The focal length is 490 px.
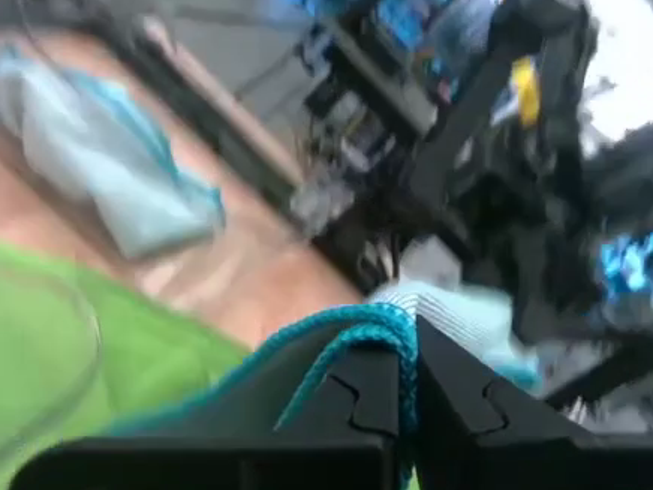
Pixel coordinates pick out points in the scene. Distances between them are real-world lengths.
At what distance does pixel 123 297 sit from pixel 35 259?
0.054 m

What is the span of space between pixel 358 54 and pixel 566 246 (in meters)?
0.816

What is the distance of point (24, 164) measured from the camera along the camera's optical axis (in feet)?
1.107

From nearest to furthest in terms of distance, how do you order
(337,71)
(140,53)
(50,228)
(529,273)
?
1. (529,273)
2. (50,228)
3. (140,53)
4. (337,71)

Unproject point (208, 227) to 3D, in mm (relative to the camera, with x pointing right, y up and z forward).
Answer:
(-98, 15, 413)

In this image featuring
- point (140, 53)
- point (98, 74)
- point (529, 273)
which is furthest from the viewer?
point (140, 53)

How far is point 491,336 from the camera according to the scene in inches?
9.44

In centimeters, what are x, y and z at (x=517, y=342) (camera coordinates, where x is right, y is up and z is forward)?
(9.8, -5.0, 24.2)

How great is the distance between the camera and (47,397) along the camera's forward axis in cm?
21.8

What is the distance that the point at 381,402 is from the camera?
6.6 cm

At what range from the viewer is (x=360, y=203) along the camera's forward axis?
579 mm

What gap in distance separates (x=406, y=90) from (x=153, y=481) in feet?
3.553

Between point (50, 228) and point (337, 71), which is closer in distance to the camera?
point (50, 228)

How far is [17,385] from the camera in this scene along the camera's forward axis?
0.715 feet

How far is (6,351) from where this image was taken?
224mm

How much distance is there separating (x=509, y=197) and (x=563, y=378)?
0.414m

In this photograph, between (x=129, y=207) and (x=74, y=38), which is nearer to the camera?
(x=129, y=207)

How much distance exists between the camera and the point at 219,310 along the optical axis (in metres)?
0.391

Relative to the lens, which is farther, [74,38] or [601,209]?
[74,38]

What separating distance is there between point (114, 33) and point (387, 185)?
344mm

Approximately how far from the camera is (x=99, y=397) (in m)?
0.232

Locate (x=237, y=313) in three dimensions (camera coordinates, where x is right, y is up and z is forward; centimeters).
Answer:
(-7.3, -5.7, 40.5)

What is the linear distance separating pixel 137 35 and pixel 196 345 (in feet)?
1.386
